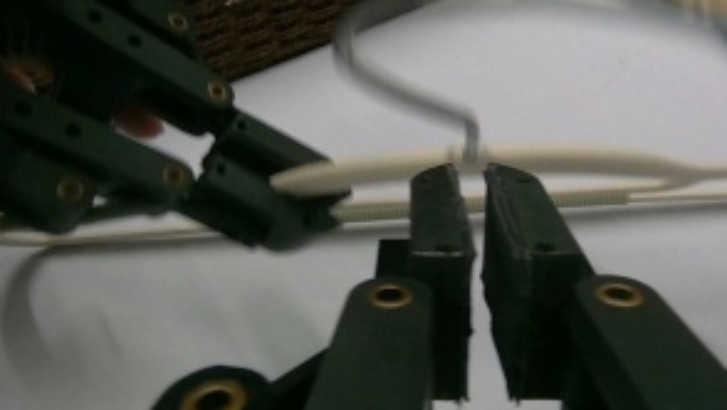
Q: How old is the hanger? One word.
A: Unknown
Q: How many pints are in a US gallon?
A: There are 8 US pints in a US gallon.
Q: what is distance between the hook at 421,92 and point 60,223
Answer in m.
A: 0.240 metres
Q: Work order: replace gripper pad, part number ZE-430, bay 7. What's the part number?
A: The part number is ZE-430.
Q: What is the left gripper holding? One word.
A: Hanger
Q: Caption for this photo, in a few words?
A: Two black grippers and a cream hanger
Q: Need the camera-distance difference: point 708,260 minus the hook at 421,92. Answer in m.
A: -0.125 metres
